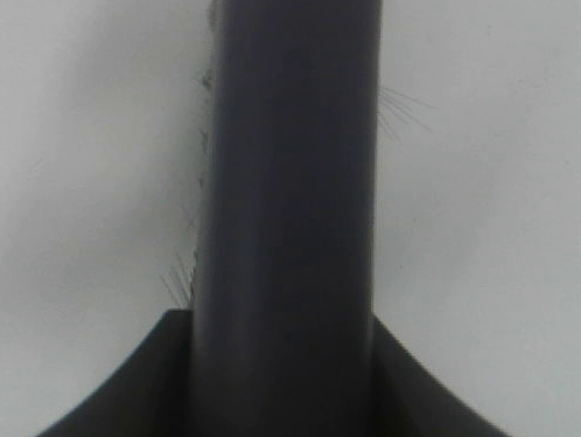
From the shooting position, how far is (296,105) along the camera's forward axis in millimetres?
86

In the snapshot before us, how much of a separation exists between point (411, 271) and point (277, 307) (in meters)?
0.147

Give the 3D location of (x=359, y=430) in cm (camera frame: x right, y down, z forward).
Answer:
(1.0, 3.2, 9.1)

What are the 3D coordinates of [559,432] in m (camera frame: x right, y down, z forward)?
(0.117, 0.093, 0.265)

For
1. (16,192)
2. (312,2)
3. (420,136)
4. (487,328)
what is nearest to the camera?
(312,2)

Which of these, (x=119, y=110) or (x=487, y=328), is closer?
(x=119, y=110)

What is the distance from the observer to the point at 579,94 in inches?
9.34

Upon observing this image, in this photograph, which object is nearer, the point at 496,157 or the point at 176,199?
the point at 176,199

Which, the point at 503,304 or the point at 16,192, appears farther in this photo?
the point at 503,304

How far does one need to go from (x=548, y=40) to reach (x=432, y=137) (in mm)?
61

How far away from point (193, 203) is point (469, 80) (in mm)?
112

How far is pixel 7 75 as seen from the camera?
16.5cm

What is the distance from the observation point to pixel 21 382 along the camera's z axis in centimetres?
18.1

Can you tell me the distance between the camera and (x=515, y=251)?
239mm

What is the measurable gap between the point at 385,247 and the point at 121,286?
3.76 inches

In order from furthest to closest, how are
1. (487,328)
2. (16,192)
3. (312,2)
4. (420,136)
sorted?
(487,328), (420,136), (16,192), (312,2)

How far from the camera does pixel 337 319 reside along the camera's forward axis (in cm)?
8.8

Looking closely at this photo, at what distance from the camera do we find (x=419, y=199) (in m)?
0.220

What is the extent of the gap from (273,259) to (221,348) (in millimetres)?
16

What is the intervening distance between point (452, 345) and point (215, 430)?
0.167m

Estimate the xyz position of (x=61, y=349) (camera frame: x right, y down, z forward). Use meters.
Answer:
(-0.072, 0.041, 0.184)

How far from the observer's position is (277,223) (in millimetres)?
85

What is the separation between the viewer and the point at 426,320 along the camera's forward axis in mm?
230
